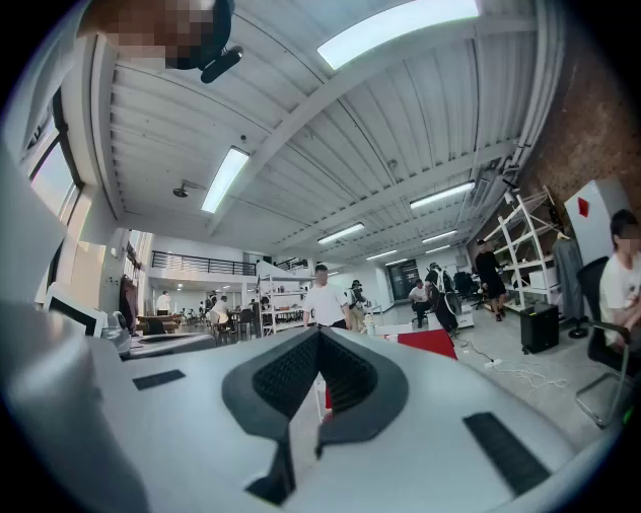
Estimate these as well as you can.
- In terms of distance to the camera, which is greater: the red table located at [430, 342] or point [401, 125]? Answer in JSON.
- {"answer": "point [401, 125]"}
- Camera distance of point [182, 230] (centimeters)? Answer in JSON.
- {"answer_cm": 247}
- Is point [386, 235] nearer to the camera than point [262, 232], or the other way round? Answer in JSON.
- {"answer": "point [262, 232]"}
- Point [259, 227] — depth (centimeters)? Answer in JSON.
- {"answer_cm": 329}
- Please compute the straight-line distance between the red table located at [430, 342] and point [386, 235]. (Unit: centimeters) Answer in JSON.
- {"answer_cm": 397}
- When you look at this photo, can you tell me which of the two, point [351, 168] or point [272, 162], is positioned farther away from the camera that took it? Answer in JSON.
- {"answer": "point [351, 168]"}
